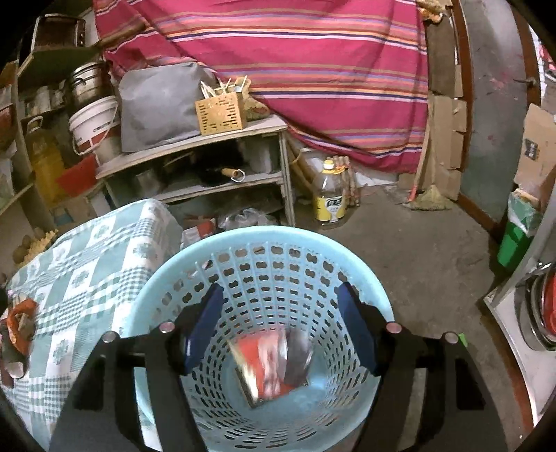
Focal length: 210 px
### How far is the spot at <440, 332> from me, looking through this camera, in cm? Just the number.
53.9

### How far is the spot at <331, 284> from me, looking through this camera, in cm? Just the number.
24.5

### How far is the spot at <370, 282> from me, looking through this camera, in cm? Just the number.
18.2

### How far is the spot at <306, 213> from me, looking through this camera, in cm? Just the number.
115.7

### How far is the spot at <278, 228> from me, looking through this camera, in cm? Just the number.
26.0

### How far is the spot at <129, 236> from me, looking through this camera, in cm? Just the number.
32.1

